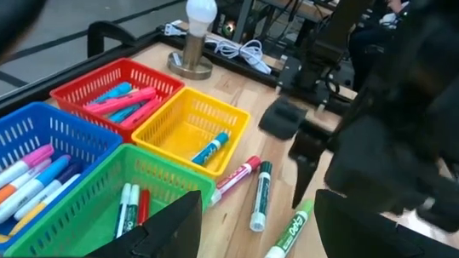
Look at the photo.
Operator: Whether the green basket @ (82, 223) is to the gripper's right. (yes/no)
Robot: no
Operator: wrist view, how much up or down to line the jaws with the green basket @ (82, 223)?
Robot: down by 3.9 in
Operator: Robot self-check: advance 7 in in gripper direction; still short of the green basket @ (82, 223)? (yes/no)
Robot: no
